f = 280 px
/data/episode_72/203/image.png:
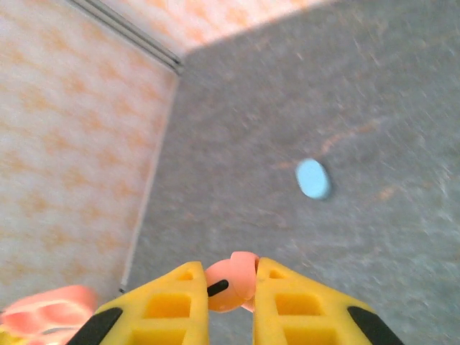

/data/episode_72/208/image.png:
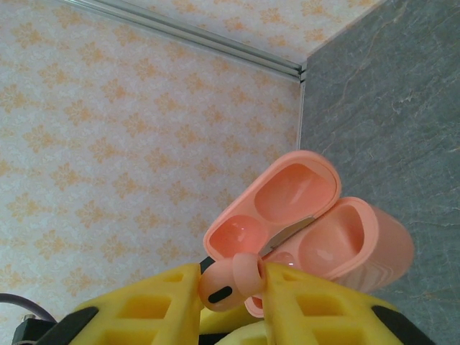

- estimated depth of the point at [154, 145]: 26.6 inches
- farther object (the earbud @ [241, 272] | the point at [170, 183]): the point at [170, 183]
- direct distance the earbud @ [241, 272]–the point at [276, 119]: 30.1 inches
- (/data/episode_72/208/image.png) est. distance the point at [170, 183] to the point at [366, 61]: 19.9 inches
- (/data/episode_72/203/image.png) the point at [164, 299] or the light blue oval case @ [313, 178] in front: the point at [164, 299]
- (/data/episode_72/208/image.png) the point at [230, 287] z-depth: 3.3 inches
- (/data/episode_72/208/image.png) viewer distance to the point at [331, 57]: 26.3 inches
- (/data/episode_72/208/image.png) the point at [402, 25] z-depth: 19.5 inches
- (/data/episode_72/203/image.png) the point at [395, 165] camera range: 14.4 inches
